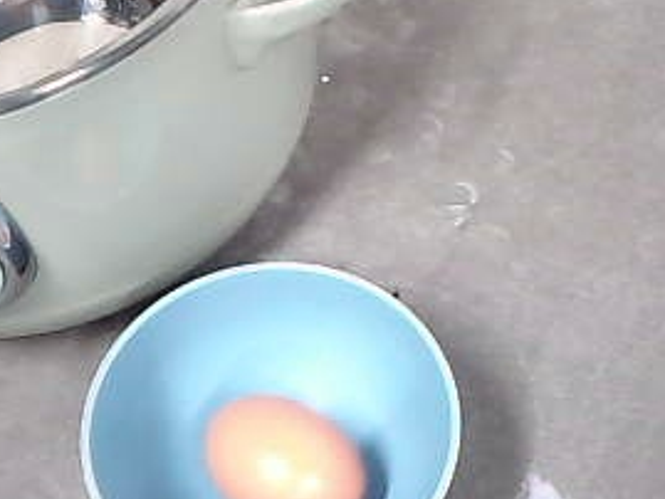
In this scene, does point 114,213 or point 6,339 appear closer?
point 114,213

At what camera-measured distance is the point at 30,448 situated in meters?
0.411

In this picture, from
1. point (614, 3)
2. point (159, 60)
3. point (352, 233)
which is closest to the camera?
point (159, 60)

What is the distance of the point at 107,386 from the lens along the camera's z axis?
1.186 feet

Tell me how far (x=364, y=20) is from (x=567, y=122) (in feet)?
0.355

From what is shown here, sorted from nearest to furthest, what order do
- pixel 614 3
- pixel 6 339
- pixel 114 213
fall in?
pixel 114 213
pixel 6 339
pixel 614 3

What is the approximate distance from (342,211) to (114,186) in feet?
0.414

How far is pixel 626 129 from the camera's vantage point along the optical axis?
1.575 ft

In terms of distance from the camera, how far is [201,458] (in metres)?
0.388

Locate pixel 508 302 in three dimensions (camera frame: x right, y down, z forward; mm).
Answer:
(67, 21, 436)

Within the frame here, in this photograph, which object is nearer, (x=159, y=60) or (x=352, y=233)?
(x=159, y=60)

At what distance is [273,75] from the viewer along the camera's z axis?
1.316 feet

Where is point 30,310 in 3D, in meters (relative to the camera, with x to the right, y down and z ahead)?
(-0.109, 0.022, 0.394)

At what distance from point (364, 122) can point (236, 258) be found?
88 mm

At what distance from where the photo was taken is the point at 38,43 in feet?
1.661

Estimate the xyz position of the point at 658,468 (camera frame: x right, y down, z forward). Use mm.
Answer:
(111, 75, 392)

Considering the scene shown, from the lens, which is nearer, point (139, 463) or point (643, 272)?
point (139, 463)

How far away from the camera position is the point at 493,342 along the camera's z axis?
0.426 metres

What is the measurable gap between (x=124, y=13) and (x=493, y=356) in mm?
228

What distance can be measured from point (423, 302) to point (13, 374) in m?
0.164

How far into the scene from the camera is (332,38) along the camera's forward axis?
0.525 metres

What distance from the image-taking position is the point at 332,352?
0.397 meters

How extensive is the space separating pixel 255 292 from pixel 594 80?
19.7cm
